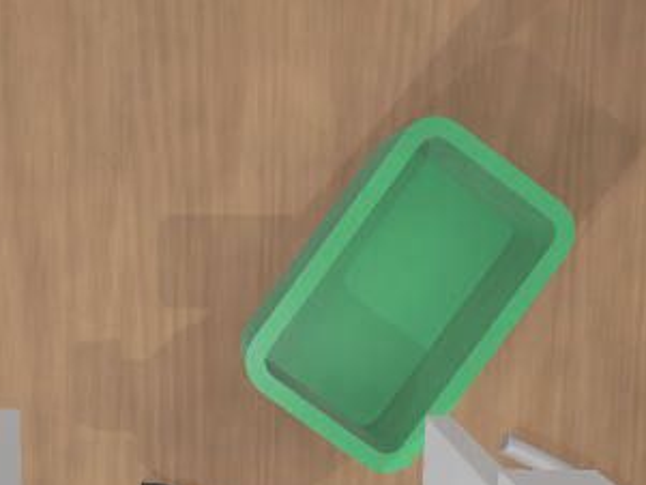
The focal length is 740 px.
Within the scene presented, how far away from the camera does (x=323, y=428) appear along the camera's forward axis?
11.08 inches

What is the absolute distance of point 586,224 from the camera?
1.124ft

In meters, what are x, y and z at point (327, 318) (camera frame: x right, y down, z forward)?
(0.002, 0.033, 0.323)

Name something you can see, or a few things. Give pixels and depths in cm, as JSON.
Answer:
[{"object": "tray", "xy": [406, 290], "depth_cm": 32.8}]

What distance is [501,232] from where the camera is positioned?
1.094 feet

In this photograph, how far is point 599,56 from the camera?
34.1 centimetres

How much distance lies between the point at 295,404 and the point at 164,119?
0.133 meters

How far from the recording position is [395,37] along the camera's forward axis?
1.075ft

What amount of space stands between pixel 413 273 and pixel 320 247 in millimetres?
64

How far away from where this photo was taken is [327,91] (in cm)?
32.4

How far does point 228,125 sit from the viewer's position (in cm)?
31.7

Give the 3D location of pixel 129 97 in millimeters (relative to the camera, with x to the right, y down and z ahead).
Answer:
(-83, -62, 311)

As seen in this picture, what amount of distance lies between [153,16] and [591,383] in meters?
0.252

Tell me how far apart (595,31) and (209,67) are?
0.555ft

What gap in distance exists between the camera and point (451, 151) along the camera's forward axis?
295mm
